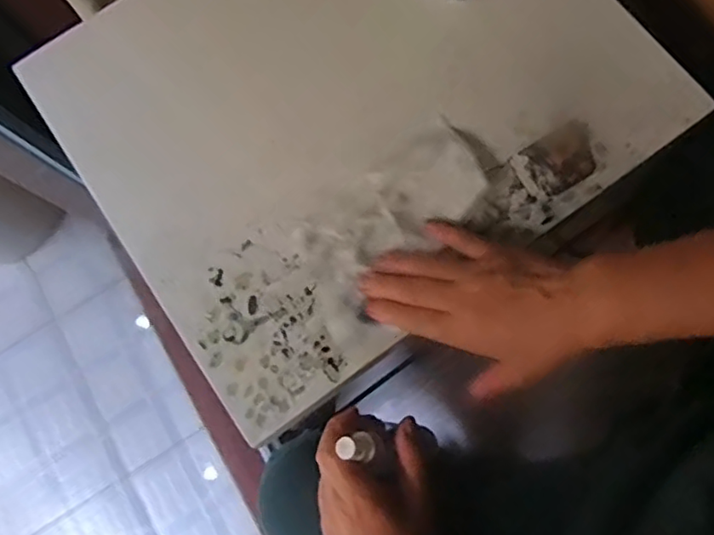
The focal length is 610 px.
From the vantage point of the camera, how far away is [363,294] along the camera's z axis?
0.452 metres

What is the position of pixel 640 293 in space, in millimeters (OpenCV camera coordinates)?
(165, 15, 335)

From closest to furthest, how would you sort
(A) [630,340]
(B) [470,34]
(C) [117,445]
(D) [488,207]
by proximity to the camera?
(A) [630,340]
(D) [488,207]
(B) [470,34]
(C) [117,445]

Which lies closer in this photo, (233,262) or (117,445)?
(233,262)

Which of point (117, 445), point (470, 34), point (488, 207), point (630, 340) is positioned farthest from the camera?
point (117, 445)

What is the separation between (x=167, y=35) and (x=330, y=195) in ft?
0.677

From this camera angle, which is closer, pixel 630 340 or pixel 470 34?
pixel 630 340

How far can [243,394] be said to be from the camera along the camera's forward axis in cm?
45.6

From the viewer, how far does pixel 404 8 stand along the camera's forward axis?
514 millimetres

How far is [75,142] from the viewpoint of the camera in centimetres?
53.4

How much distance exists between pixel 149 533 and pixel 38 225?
0.534 m

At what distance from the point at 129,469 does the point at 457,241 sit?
784 millimetres

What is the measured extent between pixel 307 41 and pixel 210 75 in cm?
8.4

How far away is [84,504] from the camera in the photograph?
1.055m

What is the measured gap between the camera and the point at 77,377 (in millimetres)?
1070

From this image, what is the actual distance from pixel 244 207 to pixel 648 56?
13.61 inches

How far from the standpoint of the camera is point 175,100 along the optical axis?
1.719ft

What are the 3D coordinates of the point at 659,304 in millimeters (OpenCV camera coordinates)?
(174, 22, 329)

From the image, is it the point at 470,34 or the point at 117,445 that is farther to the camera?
the point at 117,445

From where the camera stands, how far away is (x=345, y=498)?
403 millimetres

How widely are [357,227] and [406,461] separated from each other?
175 mm

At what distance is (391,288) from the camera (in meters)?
0.442

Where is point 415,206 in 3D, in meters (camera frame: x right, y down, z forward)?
(0.046, -0.047, 0.463)
